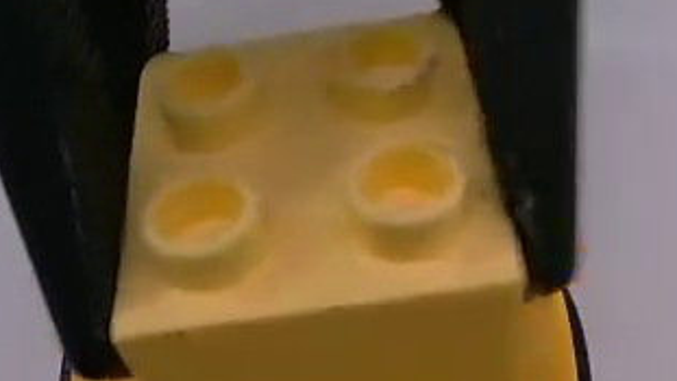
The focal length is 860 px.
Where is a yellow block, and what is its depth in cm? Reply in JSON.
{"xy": [323, 264], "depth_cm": 6.8}
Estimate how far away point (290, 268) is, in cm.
6.8
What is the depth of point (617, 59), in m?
0.167
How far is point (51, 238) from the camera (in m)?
0.066
